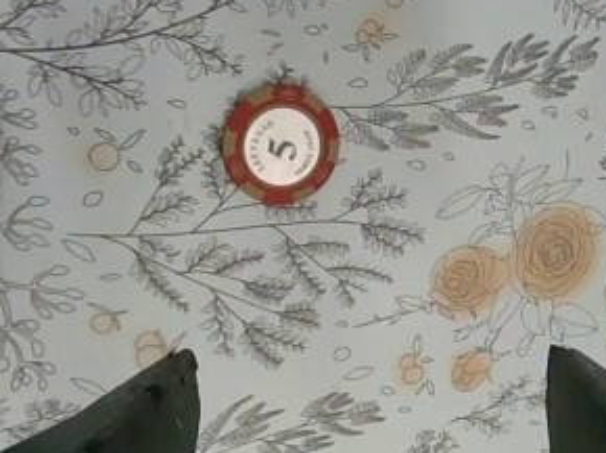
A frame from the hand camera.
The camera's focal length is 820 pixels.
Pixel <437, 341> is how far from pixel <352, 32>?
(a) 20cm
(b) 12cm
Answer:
b
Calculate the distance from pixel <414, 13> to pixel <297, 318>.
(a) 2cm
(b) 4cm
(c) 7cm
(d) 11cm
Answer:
d
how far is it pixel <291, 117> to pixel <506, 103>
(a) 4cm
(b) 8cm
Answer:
b
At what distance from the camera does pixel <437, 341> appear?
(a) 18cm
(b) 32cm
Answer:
b
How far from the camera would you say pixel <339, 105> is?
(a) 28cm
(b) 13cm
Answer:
a
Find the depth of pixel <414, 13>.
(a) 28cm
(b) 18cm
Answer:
a
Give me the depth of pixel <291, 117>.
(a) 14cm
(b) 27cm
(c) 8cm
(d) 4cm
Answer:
b
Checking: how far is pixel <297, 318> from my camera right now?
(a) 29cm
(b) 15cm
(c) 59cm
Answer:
a
